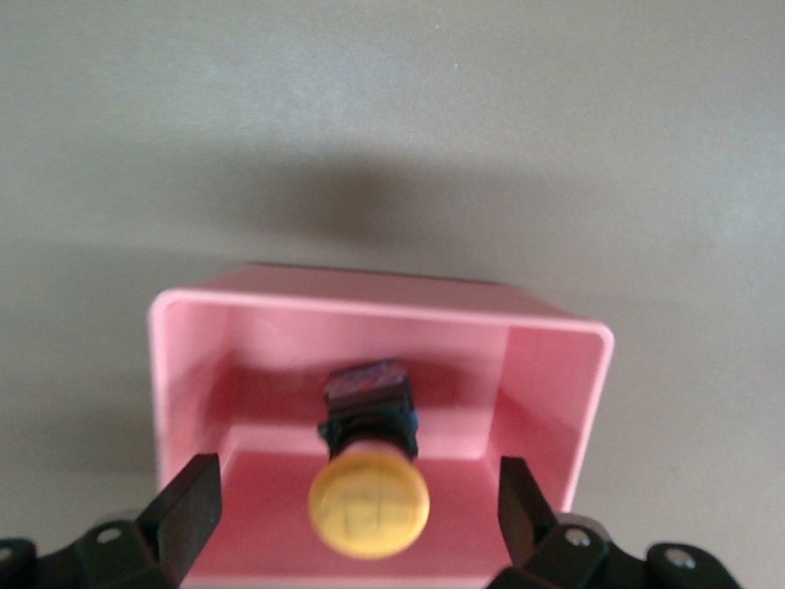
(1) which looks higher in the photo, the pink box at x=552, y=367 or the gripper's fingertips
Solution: the pink box at x=552, y=367
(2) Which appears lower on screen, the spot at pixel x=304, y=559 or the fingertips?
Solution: the spot at pixel x=304, y=559
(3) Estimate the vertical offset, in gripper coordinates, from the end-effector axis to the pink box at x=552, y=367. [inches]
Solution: up: 1.1 in
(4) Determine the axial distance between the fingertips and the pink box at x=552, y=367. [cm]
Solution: 2.8 cm
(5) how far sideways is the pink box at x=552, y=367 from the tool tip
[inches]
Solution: right: 2.9 in
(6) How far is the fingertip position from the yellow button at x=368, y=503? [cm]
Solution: 1.5 cm
